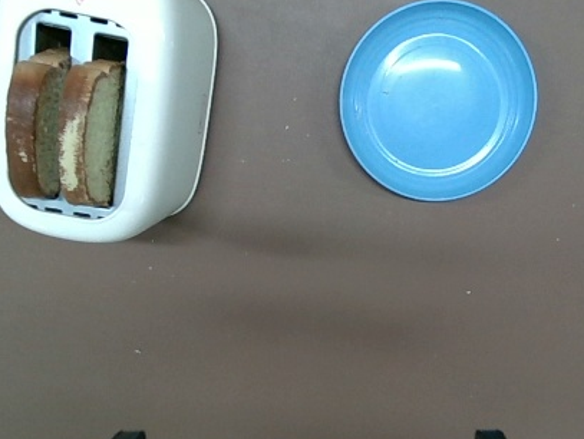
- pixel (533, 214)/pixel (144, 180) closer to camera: Pixel (144, 180).
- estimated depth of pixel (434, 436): 25.5 in.
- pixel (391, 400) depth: 25.2 in.
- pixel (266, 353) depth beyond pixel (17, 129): 9.9 in.
